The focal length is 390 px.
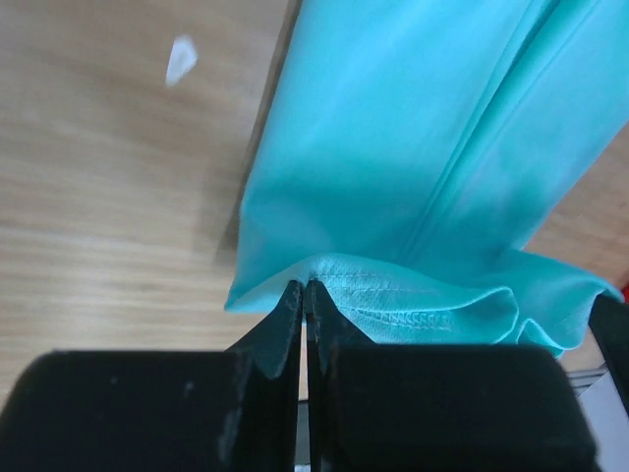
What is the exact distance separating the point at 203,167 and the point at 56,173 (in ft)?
0.177

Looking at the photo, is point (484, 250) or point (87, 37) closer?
point (87, 37)

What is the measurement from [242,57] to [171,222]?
7.8cm

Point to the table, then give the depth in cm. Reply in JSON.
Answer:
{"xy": [108, 197], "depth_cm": 15.6}

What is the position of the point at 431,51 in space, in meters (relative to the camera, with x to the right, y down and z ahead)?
(0.052, -0.083, 0.170)

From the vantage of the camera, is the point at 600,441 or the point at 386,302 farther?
the point at 600,441

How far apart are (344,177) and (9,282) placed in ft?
0.509

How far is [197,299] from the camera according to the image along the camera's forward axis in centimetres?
20.7

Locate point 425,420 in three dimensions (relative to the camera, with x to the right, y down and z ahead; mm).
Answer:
(9, 14, 30)

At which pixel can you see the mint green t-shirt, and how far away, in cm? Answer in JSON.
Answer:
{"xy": [413, 147], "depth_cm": 19.9}

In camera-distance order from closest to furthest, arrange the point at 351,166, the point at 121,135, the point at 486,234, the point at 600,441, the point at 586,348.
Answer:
the point at 121,135, the point at 351,166, the point at 486,234, the point at 586,348, the point at 600,441

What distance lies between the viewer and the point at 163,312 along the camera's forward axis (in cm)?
20.4

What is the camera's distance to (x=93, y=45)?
12.4cm

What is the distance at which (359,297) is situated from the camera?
15.9cm

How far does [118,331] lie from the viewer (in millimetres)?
200

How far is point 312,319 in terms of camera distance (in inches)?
4.04

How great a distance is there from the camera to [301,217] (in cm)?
19.2

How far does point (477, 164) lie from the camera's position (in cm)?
22.2

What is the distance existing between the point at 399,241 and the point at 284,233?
0.079 meters
